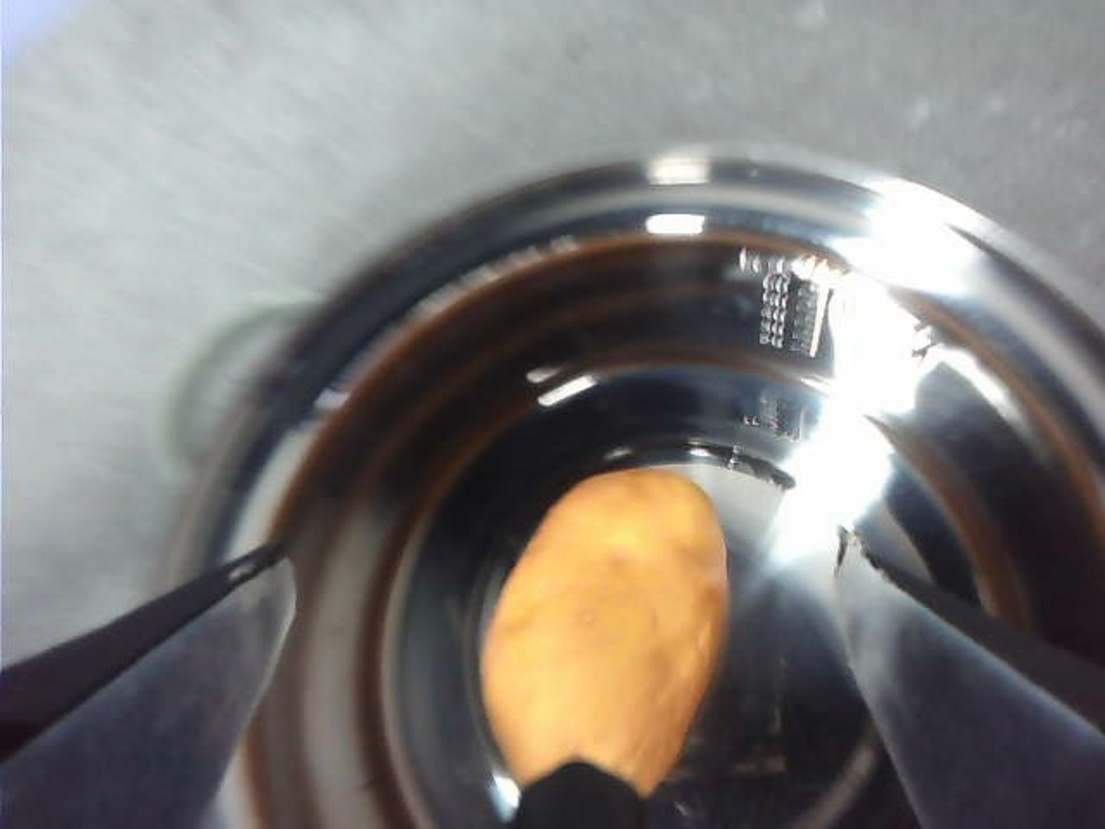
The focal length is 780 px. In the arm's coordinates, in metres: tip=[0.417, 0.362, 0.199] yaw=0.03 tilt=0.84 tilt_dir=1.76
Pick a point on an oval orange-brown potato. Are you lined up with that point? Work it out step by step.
Oval orange-brown potato: at (608, 626)
Where the gripper would land if lowered straight down: (610, 634)
Error right in the picture ~ -0.001 m
Error up in the picture ~ 0.001 m
Picture right, in the arm's axes = (cos(yaw), sin(yaw)) = (cos(0.03), sin(0.03)) = (1.000, 0.030)
Picture up, in the arm's axes = (-sin(yaw), cos(yaw)) = (-0.030, 1.000)
Move = error right * picture right + error up * picture up = -0.001 * (1.000, 0.030) + 0.001 * (-0.030, 1.000) = (-0.001, 0.001) m
Target = tip + move = (0.417, 0.362) + (-0.001, 0.001) = (0.416, 0.363) m
Distance to move = sqrt((-0.001)**2 + 0.001**2) = 0.001 m
Lined up (within 0.02 m)? 0.001 < 0.02, so yes
